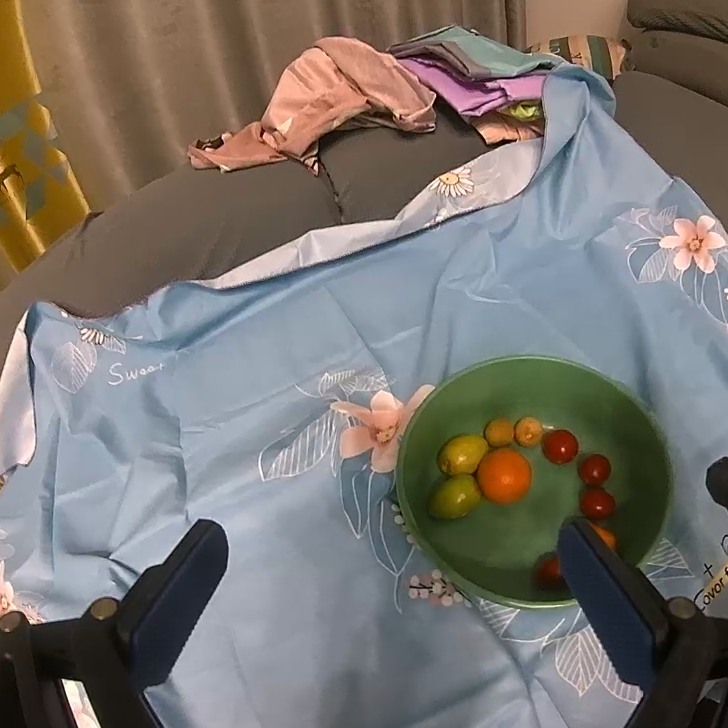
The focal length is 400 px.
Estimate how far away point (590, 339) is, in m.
0.43
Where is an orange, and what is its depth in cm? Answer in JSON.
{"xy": [505, 474], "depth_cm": 30.4}
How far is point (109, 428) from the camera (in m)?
0.42
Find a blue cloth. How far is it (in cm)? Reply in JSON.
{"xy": [336, 672], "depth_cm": 25.8}
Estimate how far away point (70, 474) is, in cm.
38.9
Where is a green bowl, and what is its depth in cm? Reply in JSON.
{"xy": [491, 549], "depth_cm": 30.0}
